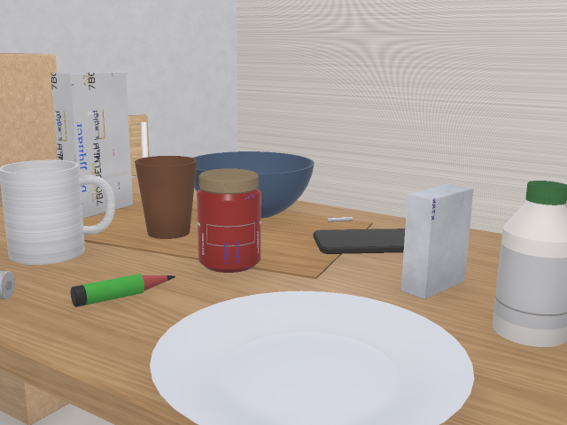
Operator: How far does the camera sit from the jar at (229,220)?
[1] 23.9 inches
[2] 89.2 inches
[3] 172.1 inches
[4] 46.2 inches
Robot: [1]
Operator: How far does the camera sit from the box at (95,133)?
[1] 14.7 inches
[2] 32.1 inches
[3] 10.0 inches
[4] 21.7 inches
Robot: [2]
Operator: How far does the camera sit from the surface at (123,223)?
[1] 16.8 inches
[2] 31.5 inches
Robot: [2]
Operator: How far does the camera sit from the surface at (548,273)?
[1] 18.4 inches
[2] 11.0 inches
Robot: [1]
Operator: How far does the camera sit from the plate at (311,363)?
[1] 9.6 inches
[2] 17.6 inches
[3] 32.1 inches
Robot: [2]
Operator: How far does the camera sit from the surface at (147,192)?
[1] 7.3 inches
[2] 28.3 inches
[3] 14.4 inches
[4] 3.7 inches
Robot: [2]
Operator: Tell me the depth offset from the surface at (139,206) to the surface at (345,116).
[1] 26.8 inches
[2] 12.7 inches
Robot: [2]
